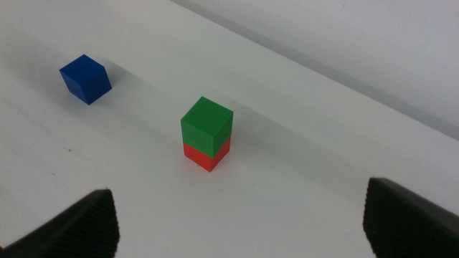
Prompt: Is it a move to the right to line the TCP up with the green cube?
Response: No

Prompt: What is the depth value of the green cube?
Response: 42.2 centimetres

